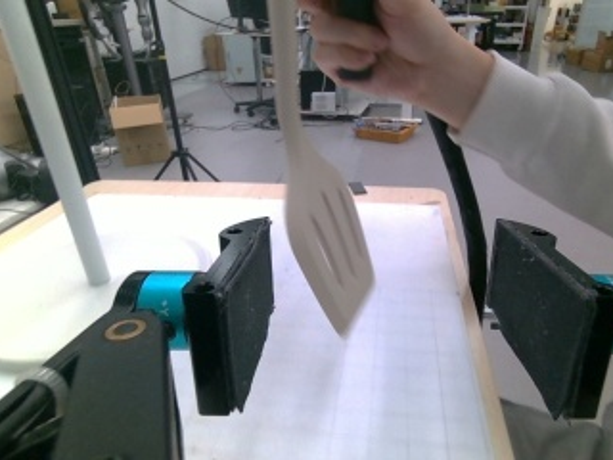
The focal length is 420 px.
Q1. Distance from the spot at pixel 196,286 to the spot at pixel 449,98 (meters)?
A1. 0.283

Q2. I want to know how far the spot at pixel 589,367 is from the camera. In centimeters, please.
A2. 6.7

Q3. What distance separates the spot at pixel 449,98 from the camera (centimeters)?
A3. 30.5

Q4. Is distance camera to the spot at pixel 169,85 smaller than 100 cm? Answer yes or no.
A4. no

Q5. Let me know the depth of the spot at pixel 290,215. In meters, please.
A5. 0.205

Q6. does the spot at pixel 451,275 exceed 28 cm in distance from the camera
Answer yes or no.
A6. yes

